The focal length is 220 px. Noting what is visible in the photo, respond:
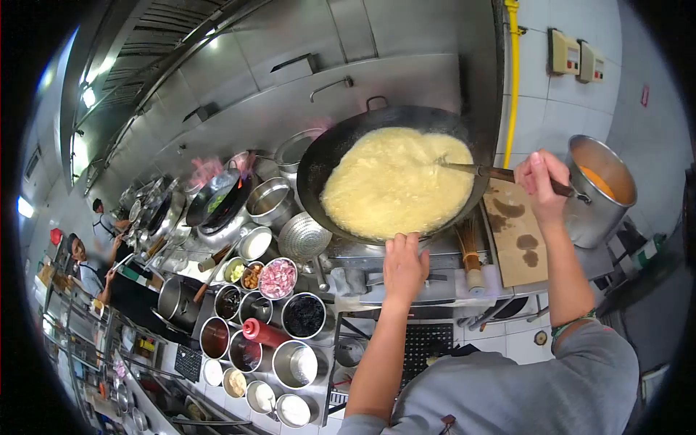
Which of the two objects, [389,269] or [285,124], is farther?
[285,124]

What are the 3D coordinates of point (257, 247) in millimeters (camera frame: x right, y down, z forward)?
(-443, 115, 873)

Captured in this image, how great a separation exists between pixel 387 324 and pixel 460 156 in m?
0.63

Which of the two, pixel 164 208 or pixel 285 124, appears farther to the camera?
pixel 164 208

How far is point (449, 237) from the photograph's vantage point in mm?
770

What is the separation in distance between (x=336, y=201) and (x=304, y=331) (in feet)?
1.49

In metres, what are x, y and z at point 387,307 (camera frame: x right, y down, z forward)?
(0.047, 0.166, 0.397)

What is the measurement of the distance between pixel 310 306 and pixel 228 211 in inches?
30.99

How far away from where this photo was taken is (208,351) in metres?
0.61

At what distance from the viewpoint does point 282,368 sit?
549mm

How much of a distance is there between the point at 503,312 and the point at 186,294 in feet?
7.39

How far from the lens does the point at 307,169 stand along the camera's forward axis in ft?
2.69

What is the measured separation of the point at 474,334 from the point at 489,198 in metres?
1.00

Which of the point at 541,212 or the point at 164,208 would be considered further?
the point at 164,208

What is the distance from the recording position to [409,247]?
43.7cm

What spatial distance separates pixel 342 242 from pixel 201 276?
0.82m

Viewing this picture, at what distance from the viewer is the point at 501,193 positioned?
0.82m

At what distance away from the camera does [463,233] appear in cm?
75.0

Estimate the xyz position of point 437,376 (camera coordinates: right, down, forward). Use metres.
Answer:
(0.140, 0.294, 0.326)

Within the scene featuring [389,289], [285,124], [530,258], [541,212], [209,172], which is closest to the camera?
[541,212]

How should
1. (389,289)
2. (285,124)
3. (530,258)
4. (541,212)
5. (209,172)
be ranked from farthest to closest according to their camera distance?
(209,172), (285,124), (530,258), (389,289), (541,212)

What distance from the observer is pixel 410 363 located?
4.026 feet

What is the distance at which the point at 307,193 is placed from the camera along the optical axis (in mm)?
748
